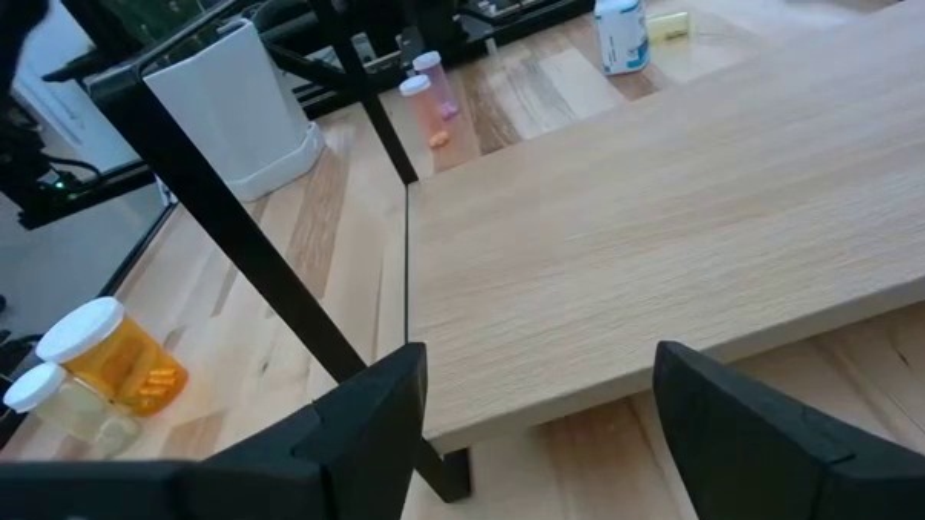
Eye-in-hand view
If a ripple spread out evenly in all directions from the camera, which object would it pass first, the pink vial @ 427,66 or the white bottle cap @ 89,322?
the white bottle cap
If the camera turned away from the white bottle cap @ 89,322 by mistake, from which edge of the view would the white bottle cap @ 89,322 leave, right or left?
left
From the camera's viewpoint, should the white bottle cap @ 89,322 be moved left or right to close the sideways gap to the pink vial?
right
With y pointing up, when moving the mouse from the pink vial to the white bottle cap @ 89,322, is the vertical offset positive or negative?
negative
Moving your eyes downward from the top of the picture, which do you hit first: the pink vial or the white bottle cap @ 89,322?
the pink vial
